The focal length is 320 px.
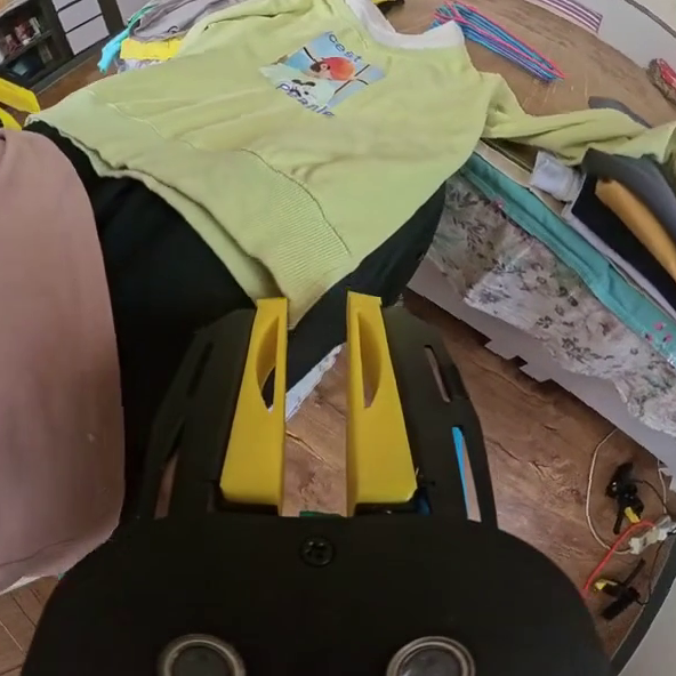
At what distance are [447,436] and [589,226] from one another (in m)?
0.469

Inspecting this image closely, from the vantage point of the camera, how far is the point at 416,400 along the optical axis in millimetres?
81

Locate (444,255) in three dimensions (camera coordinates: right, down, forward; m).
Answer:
(0.223, -0.167, 0.625)

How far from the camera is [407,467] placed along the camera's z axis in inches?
2.66

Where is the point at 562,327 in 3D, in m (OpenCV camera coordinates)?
(0.448, -0.011, 0.550)

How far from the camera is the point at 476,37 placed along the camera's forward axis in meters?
0.563

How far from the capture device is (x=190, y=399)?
2.97 inches

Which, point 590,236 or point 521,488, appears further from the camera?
point 521,488

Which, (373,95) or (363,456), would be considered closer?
(363,456)

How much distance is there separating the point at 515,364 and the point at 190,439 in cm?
103.0

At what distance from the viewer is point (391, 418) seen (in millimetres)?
77

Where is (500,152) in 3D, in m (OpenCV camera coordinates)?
(0.254, -0.273, 0.398)

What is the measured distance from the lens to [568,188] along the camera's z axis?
36.1 cm

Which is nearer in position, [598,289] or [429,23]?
[598,289]

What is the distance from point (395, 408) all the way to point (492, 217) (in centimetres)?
50.5

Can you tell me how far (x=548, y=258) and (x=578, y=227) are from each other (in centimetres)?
8.7

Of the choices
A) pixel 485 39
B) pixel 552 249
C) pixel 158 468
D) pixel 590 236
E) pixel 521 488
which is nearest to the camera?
pixel 158 468

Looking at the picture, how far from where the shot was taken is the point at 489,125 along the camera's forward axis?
0.377m

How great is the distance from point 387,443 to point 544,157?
508 millimetres

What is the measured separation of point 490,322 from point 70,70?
3622 millimetres

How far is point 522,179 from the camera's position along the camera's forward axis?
39.0cm

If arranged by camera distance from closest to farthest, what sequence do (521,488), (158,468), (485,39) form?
(158,468), (485,39), (521,488)

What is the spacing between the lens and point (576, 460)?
0.837 metres
